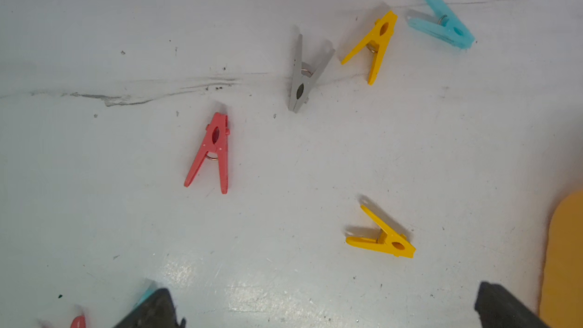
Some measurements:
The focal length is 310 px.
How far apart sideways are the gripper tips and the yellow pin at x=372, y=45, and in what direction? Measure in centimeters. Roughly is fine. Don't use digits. Five centimetres to the right.
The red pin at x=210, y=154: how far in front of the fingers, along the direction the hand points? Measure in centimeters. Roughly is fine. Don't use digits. Fourteen centimetres.
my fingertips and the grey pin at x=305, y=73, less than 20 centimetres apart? Yep.
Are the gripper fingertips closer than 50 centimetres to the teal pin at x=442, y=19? Yep.
